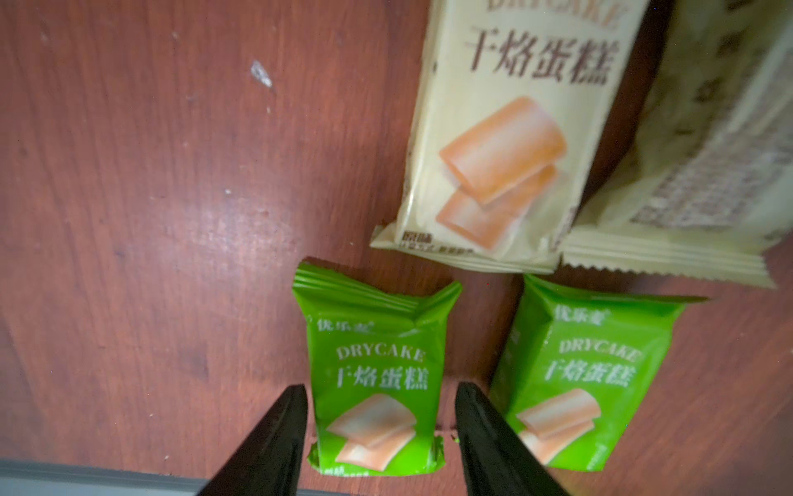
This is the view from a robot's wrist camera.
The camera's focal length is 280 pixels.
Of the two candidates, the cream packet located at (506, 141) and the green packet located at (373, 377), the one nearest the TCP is the green packet.
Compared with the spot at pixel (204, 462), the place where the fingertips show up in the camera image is higher.
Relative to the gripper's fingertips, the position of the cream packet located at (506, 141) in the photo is higher.
